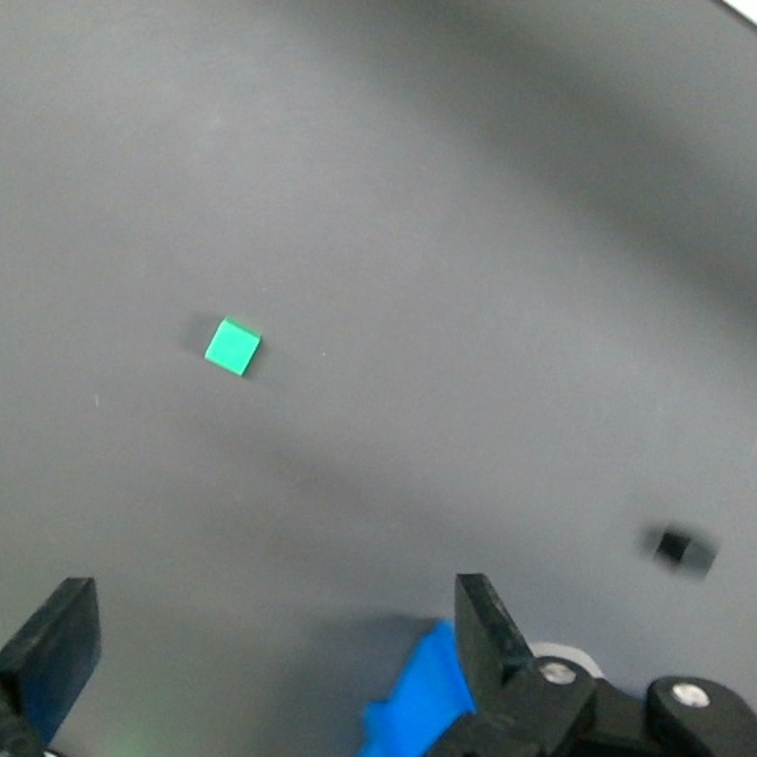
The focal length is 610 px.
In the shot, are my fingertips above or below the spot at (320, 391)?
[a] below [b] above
[a] below

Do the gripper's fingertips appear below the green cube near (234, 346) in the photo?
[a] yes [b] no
[a] yes

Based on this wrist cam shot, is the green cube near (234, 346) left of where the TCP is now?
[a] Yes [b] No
[a] Yes

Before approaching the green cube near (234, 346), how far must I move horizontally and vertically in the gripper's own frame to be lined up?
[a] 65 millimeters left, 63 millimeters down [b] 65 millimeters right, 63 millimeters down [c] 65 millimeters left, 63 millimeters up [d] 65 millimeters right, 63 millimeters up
[c] 65 millimeters left, 63 millimeters up

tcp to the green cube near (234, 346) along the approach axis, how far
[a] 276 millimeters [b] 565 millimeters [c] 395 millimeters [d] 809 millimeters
[c] 395 millimeters

